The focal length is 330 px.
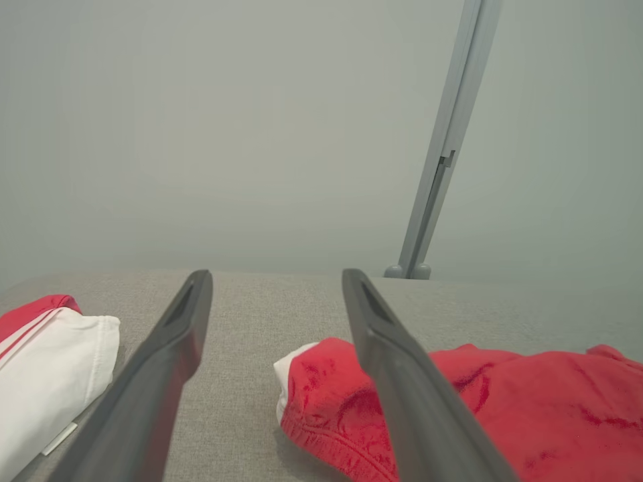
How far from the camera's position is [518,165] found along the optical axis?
0.734m

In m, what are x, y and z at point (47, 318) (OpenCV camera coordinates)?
(-0.206, 0.058, 0.223)

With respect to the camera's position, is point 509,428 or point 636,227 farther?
point 636,227

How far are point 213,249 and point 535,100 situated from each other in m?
0.716

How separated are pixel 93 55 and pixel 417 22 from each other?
562mm

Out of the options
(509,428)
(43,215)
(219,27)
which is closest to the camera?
(509,428)

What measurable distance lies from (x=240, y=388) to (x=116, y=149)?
0.560 meters

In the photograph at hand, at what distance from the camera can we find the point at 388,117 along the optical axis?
652mm

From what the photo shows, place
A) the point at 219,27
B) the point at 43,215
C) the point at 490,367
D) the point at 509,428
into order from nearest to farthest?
the point at 509,428 → the point at 490,367 → the point at 219,27 → the point at 43,215

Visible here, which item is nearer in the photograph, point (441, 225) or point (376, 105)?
point (376, 105)

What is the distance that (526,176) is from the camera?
746 millimetres

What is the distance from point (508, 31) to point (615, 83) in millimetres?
255

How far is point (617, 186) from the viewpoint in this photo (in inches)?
30.59

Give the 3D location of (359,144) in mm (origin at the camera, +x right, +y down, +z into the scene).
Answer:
(75, -191, 666)

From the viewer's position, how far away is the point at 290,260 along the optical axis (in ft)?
2.471

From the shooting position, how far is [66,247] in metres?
0.661

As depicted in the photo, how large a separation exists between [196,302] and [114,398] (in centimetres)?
3.2

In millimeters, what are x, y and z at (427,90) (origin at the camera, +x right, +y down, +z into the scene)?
(197, -280, 641)

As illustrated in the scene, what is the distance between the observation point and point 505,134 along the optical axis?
70.3cm

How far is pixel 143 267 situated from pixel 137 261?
19 mm

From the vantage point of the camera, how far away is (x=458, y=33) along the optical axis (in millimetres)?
608

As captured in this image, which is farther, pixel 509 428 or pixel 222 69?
pixel 222 69

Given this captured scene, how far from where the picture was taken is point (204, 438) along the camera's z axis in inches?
8.35
